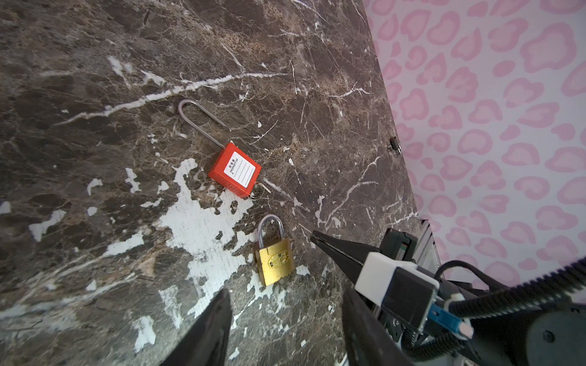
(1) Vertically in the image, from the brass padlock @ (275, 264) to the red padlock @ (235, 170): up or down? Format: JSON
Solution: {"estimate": "up"}
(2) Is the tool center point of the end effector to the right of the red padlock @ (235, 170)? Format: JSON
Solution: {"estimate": true}
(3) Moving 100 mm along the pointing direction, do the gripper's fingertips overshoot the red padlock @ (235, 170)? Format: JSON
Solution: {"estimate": false}
